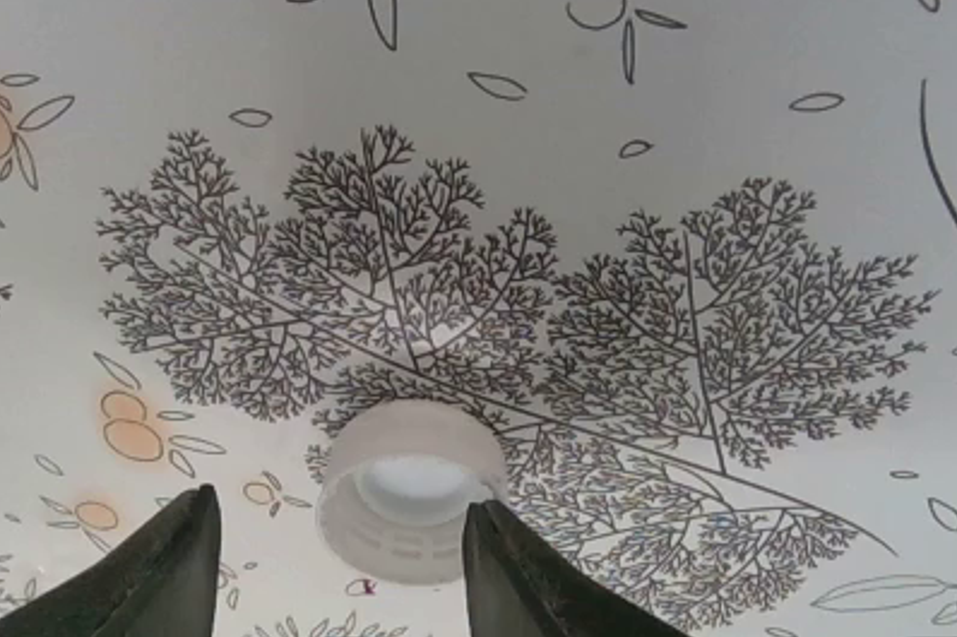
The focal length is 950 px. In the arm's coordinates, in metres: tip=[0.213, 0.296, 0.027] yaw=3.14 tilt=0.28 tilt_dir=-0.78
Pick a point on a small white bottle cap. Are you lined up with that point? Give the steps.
Small white bottle cap: at (412, 462)
Spot straight below the gripper: (350, 478)
Offset right in the image ≈ 0.009 m
Offset up in the image ≈ 0.000 m
Image right, in the arm's axes = (cos(yaw), sin(yaw)) = (cos(3.14), sin(3.14)) = (-1.000, 0.002)
Image up, in the arm's axes = (-sin(yaw), cos(yaw)) = (-0.002, -1.000)
Move = offset right · image right + offset up · image up = 0.009 · (-1.000, 0.002) + 0.000 · (-0.002, -1.000) = (-0.009, 0.000) m
Target = tip + move = (0.213, 0.296) + (-0.009, 0.000) = (0.204, 0.296) m
Length of the move = √((-0.009)² + 0.000²) = 0.009 m
Lined up (within 0.02 m)? 0.009 < 0.02, so yes
